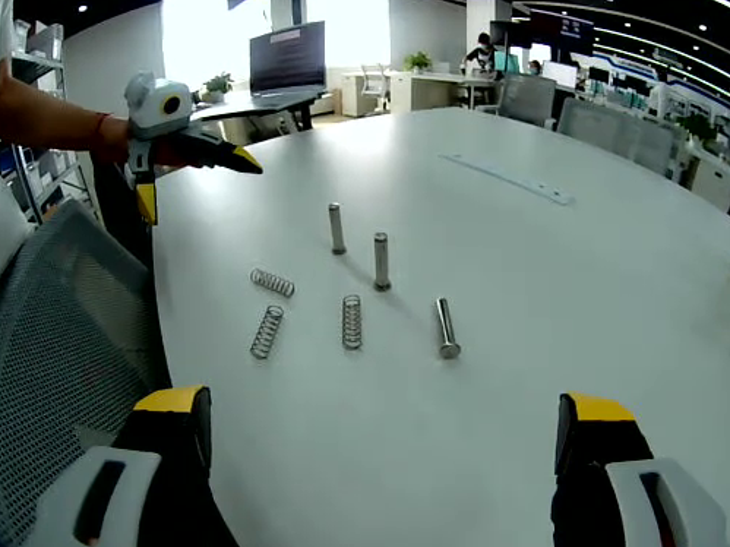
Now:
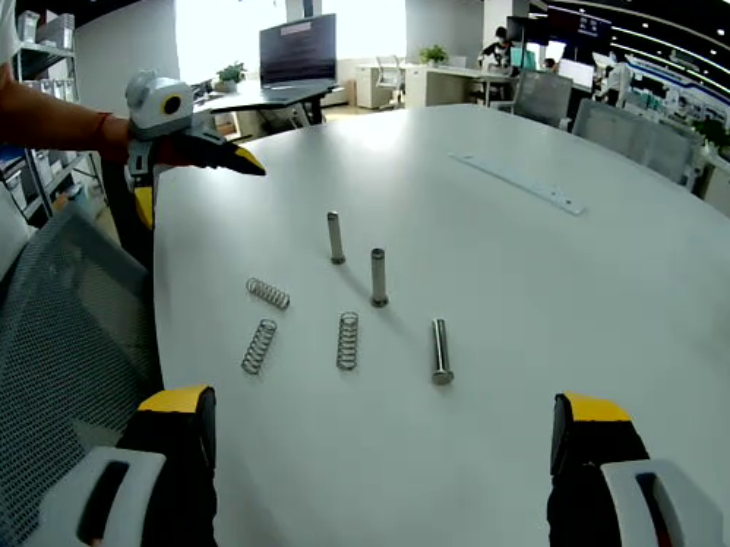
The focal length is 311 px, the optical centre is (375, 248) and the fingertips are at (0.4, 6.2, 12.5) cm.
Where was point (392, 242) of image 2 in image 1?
[390, 233]
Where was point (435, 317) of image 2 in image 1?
[437, 297]
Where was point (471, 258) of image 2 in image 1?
[467, 245]
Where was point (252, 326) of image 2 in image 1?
[259, 313]
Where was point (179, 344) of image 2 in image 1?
[184, 334]
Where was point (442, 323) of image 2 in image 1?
[445, 303]
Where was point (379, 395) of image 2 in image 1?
[385, 374]
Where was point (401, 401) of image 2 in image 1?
[409, 377]
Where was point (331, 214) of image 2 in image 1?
[332, 205]
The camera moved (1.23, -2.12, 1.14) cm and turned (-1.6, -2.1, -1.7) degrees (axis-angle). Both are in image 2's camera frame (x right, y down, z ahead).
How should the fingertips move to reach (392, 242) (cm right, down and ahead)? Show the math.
Match in image 1: (390, 233)
Lens distortion: small
Without the rotation = (390, 233) rotated by (1.6, 2.1, 1.7) degrees = (402, 225)
Shift in y = 225 - 242 = -17 px
Pixels from centre = 225 - 248 = -23 px
Depth = (focal length * move down - pixels from centre * move ahead) / shift = (311 * (-2.12) - (-23) * 1.14) / (-17) = (-659.32 - (-26.22)) / (-17) = -633.1 / (-17) = 37.2 cm
Right of the camera = (x - centre x) * depth / focal length = (392 - 375) * 37.2 / 311 = 2.0 cm
Down from the camera = (y - centre y) * depth / focal length = (242 - 248) * 37.2 / 311 = -0.7 cm
Offset = (right, down, depth) - fingertips = (2.0, -0.7, 37.2) - (0.4, 6.2, 12.5) = (1.6, -6.9, 24.7) cm
Between the fingers? no
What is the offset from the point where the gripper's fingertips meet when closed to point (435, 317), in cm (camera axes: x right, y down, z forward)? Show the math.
Match in image 1: (437, 297)
Lens distortion: small
Without the rotation = (437, 297) rotated by (1.6, 2.1, 1.7) degrees = (447, 290)
Shift in y = 290 - 317 = -27 px
Pixels from centre = 290 - 248 = 42 px
Depth = (focal length * move down - pixels from centre * move ahead) / shift = (311 * (-2.12) - 42 * 1.14) / (-27) = (-659.32 - 47.88) / (-27) = -707.2 / (-27) = 26.2 cm
Right of the camera ~ 5.2 cm
Down from the camera ~ 5.9 cm
Offset = (right, down, depth) - fingertips = (5.2, 5.9, 26.2) - (0.4, 6.2, 12.5) = (4.8, -0.3, 13.7) cm
Between the fingers? no
